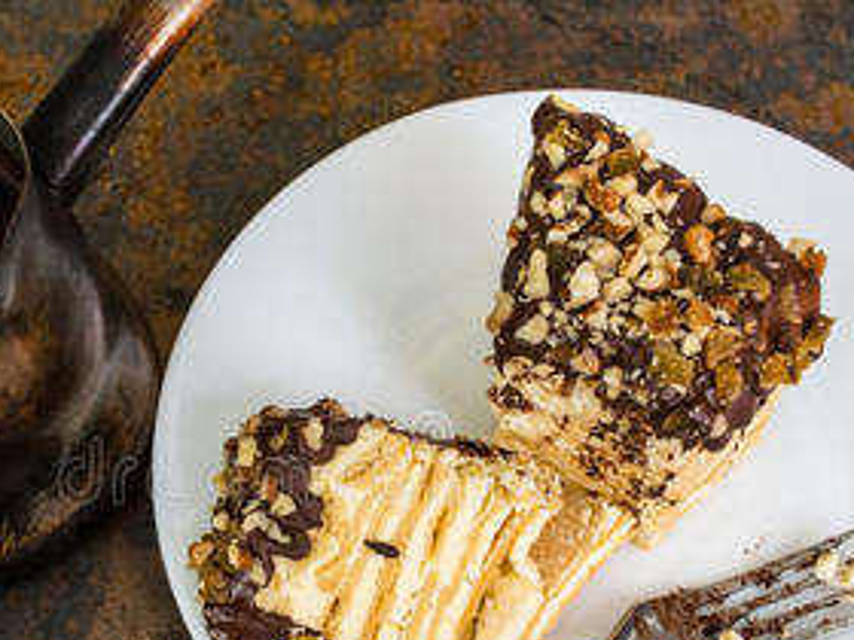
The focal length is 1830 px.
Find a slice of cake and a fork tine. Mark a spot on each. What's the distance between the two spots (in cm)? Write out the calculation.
Slice of cake: at (642, 321), depth: about 35.8 cm
Fork tine: at (776, 565), depth: about 38.1 cm
Offset in the image plane: about 5.9 cm
Depth offset = 38.1 - 35.8 = 2.3 cm
Distance = sqrt(offset in the image plane^2 + depth offset^2) = sqrt(5.9^2 + 2.3^2) = 6.3 cm
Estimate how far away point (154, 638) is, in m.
0.400
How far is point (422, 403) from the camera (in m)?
0.406
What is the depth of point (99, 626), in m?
0.402
